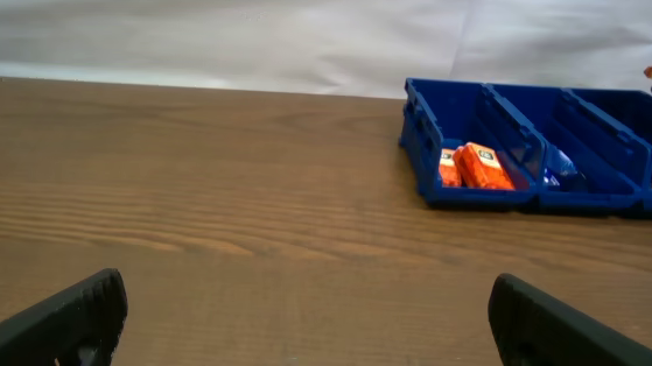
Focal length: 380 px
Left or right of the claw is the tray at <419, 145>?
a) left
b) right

b)

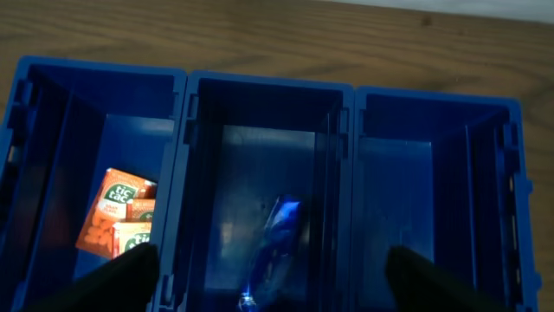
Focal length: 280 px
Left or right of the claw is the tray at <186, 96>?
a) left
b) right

a)

